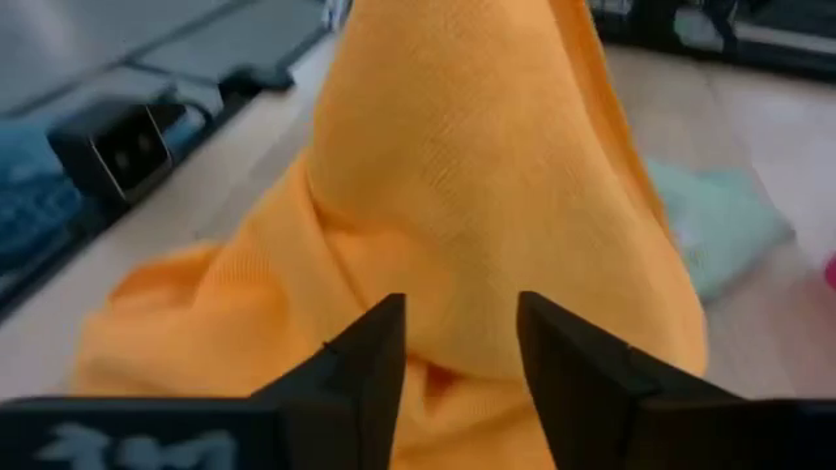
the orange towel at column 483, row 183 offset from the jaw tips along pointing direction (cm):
3.7
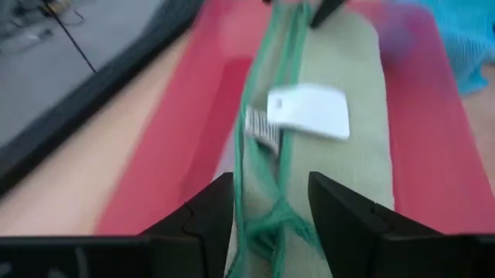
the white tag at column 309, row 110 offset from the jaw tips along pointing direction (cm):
4.7
